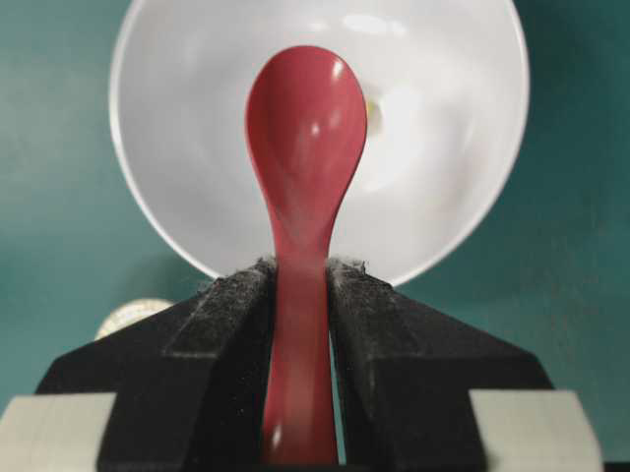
Which is closer to the camera if you compare the point at x=86, y=87 and the large round white bowl at x=443, y=197? the large round white bowl at x=443, y=197
The point at x=414, y=234 vs the point at x=572, y=297: is the first one nearer the camera? (yes/no) yes
depth from camera for the point at x=404, y=385 ~8.3 centimeters
Which is farther out, the point at x=58, y=283 or the point at x=581, y=35? the point at x=58, y=283
Estimate how far the point at x=581, y=35 lies from the large round white bowl at x=443, y=197 in the physical scene. ~10.2 centimeters
Depth to the point at x=233, y=129, please. ~27.6 centimeters
